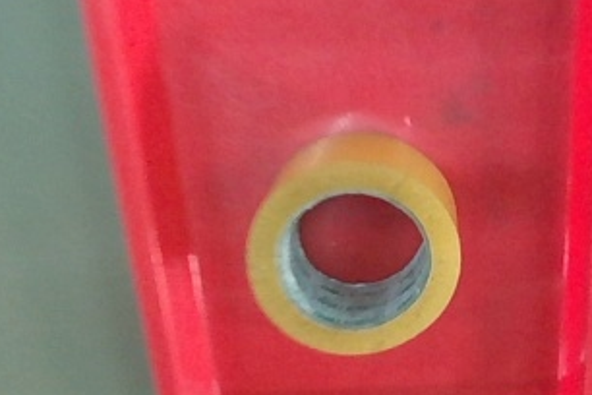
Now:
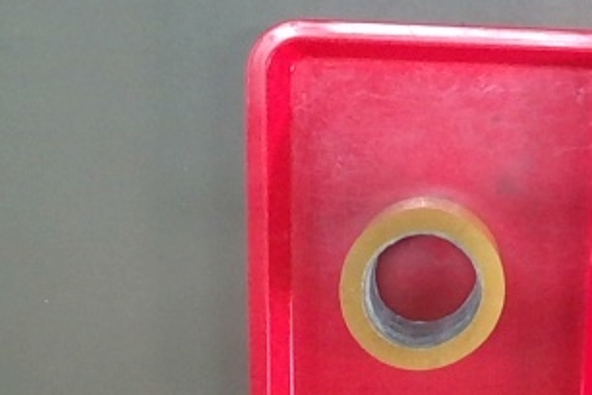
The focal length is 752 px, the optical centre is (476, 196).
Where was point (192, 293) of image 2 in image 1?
[67, 270]
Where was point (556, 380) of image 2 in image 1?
[530, 340]
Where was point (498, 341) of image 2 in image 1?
[457, 306]
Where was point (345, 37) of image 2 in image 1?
out of view
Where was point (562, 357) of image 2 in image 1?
[536, 314]
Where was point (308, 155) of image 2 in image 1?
[190, 89]
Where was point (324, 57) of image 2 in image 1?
out of view
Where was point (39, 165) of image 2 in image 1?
out of view
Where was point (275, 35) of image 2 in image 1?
out of view
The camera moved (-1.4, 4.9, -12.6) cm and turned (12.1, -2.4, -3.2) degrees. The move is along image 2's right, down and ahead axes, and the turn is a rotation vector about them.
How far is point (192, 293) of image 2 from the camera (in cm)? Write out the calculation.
Match in image 1: (67, 270)
Lens distortion: small
Corrected for the turn = (67, 270) rotated by (-12.1, 2.4, 3.2) degrees = (83, 410)
Shift in y = 410 - 293 = 117 px
Pixels from centre = 410 - 196 = 214 px
Depth = (focal length * move down - pixels from centre * move ahead) / shift = (752 * 4.9 - 214 * (-12.6)) / 117 = (3684.8 - (-2696.4)) / 117 = 6381.2 / 117 = 54.5 cm
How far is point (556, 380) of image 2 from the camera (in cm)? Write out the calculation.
Match in image 1: (530, 340)
Lens distortion: small
Corrected for the turn = (530, 340) rotated by (-12.1, 2.4, 3.2) degrees = (553, 519)
Shift in y = 519 - 380 = 139 px
Pixels from centre = 519 - 196 = 323 px
Depth = (focal length * move down - pixels from centre * move ahead) / shift = (752 * 4.9 - 323 * (-12.6)) / 139 = (3684.8 - (-4069.8)) / 139 = 7754.6 / 139 = 55.8 cm
